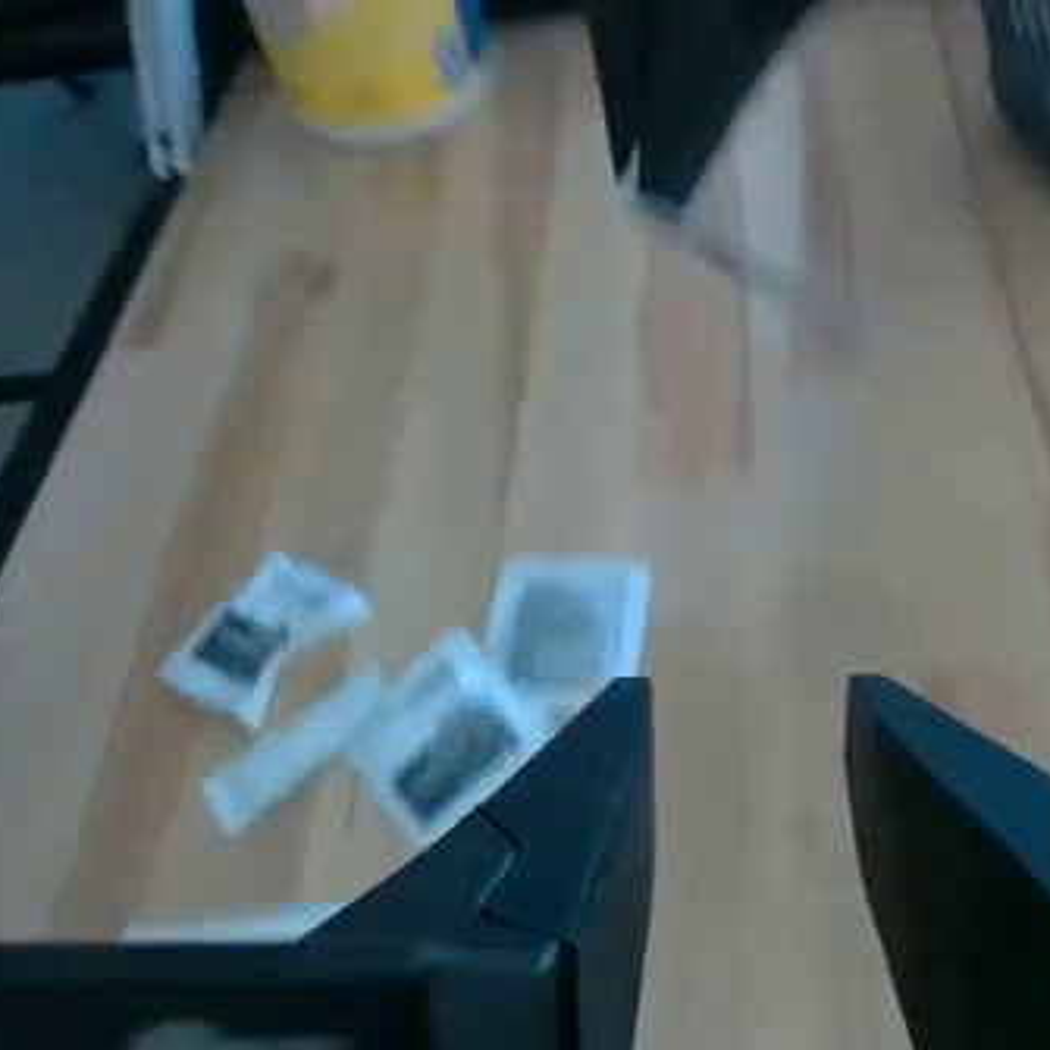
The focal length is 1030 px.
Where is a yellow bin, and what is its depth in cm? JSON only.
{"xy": [377, 61], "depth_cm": 47.0}
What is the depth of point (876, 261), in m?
0.41
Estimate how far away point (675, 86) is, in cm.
19.4
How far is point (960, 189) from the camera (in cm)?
43.0
